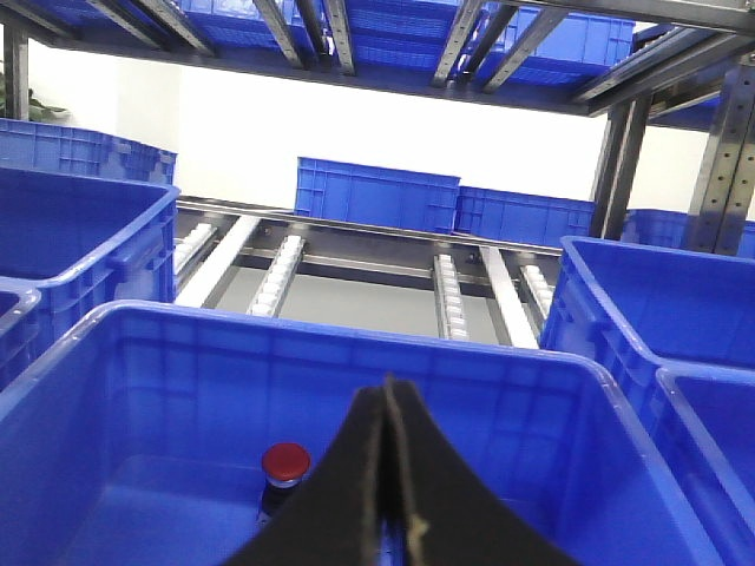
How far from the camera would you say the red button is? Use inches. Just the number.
18.4

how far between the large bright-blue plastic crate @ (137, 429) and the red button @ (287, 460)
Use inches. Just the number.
6.4

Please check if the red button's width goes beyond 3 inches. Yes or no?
no

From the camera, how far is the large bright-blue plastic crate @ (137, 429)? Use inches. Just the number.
21.1

